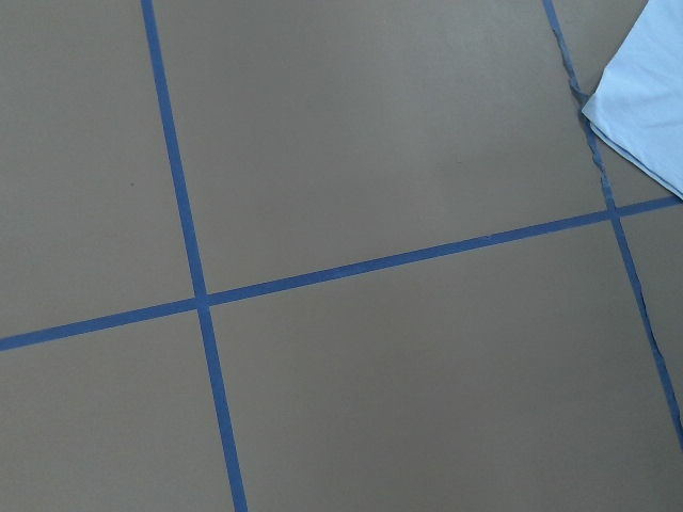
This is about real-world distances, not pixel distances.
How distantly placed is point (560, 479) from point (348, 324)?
0.767 ft

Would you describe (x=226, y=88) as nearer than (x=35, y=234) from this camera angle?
No

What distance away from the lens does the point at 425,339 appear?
0.445m

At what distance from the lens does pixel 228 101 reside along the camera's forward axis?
458 mm

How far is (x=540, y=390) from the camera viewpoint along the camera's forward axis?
45.1 cm

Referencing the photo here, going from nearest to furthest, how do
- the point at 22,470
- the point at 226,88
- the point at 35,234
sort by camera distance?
the point at 22,470 < the point at 35,234 < the point at 226,88

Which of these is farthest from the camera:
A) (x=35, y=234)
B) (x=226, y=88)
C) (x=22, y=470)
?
(x=226, y=88)

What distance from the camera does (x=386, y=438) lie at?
42.7 centimetres

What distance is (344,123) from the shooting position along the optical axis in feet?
1.540

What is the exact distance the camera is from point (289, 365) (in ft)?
1.399

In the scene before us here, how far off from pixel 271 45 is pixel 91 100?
0.563 feet

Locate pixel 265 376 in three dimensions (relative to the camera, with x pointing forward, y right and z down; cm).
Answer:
(42.3, -6.5, 10.0)

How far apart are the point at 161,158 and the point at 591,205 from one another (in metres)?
0.411

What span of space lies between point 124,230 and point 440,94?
321 millimetres

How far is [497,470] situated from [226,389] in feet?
0.806

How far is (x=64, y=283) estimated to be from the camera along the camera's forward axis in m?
0.414

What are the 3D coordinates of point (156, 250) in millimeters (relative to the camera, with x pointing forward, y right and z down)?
(428, -160, -8)

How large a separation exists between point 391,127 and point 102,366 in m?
0.331

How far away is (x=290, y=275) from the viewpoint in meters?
0.439

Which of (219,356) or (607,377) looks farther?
(607,377)

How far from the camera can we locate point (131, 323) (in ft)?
1.363

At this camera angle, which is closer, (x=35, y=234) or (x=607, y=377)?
(x=35, y=234)

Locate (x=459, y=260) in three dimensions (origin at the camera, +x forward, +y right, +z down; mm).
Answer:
(462, 109, 2)
